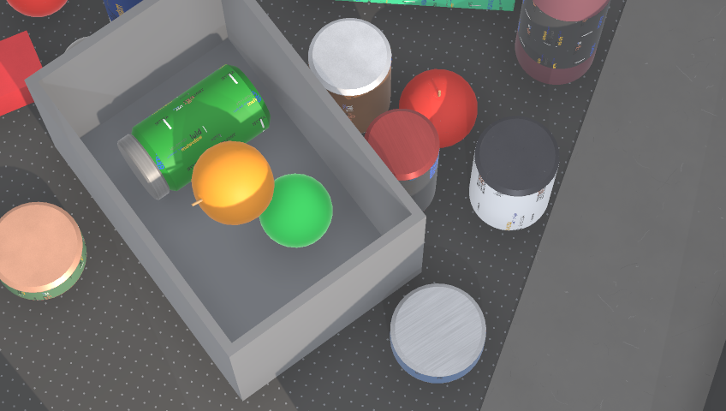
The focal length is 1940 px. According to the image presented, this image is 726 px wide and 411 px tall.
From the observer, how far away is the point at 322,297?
1.61 meters

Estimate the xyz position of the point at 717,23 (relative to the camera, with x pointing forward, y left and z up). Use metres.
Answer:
(2.574, -0.469, 0.241)

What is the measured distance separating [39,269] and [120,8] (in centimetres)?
24.4

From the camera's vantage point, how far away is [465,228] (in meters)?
1.78

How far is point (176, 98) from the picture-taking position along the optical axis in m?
1.76

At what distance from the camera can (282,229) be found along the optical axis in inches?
67.81

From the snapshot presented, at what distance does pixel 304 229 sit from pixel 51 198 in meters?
0.25

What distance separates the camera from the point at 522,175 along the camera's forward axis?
66.16 inches

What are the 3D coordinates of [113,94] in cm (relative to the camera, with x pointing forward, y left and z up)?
(177.1, 22.7, 10.1)

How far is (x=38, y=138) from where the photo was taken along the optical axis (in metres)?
1.81

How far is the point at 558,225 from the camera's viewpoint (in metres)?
2.49

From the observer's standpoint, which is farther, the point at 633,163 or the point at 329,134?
the point at 633,163

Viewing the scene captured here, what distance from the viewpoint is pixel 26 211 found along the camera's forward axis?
175.2 centimetres

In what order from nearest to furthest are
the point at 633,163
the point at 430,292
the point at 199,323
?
the point at 199,323 < the point at 430,292 < the point at 633,163

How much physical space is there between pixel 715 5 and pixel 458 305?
100.5 centimetres

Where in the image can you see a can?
[437, 333]

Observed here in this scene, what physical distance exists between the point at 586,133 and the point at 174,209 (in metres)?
0.88

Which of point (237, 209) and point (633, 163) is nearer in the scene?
point (237, 209)
